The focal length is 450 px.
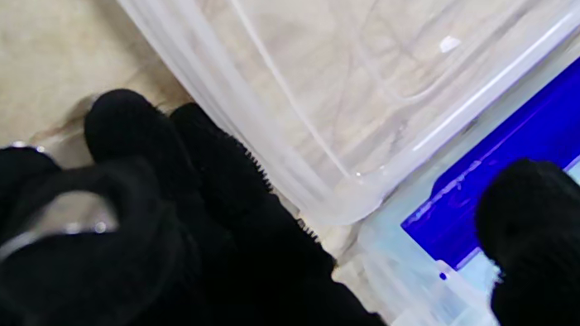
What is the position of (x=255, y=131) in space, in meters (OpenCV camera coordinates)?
(-0.011, -0.010, 0.140)

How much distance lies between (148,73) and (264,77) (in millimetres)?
36

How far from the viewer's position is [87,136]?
0.102 metres

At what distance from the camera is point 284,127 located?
5.85 inches

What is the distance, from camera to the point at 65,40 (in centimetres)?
9.1

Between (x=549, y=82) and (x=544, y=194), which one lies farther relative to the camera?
(x=549, y=82)

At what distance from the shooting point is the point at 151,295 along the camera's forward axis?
6.9 cm

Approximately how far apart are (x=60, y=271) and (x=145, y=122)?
0.147 ft

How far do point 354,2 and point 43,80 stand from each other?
0.088 m

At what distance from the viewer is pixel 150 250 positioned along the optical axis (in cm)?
6.9

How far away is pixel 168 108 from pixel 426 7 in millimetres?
96

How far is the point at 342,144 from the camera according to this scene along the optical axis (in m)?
0.174

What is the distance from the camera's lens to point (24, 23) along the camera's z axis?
0.084 metres

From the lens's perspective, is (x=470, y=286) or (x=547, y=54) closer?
(x=470, y=286)

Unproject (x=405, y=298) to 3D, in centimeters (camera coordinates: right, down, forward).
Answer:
(5.2, 6.1, 21.2)

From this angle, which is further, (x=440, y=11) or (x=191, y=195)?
(x=440, y=11)

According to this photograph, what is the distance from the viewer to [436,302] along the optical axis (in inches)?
7.74

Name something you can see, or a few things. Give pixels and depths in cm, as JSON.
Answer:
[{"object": "clip", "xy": [560, 127], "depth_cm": 20.0}]
